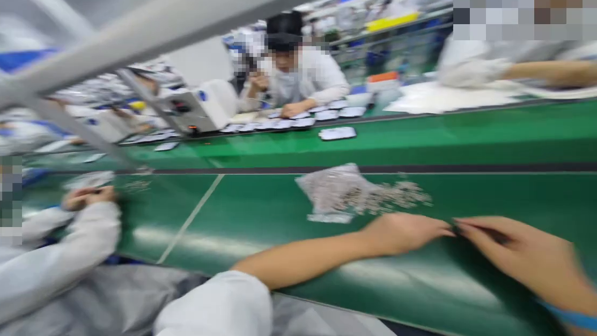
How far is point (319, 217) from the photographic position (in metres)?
0.40

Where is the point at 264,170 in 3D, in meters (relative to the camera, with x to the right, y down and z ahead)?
(-0.264, 0.022, 1.265)

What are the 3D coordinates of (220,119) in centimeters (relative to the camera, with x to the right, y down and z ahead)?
(-42.1, -34.1, 86.2)

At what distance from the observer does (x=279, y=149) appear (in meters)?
1.12

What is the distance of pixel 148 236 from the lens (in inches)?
19.51

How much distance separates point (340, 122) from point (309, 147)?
0.41 metres

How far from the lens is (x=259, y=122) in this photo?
875 mm

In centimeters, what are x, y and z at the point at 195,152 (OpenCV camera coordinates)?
(-67.7, -13.6, 103.0)

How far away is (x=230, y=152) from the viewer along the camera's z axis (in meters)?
1.08

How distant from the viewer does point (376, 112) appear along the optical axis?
74.5 cm

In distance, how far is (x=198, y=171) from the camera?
1179 mm

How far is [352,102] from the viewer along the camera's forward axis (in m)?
0.87

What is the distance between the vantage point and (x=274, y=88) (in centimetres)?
94.6

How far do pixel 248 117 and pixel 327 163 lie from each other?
2.219 feet
